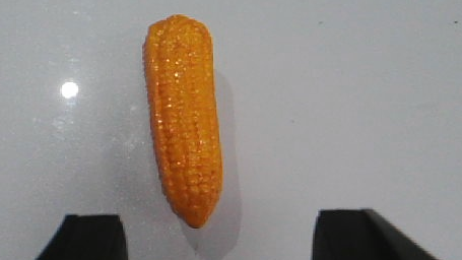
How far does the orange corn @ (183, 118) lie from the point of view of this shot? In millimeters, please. 292 mm
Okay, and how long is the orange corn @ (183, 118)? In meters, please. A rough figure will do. 0.13 m
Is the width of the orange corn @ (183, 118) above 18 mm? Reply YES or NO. YES
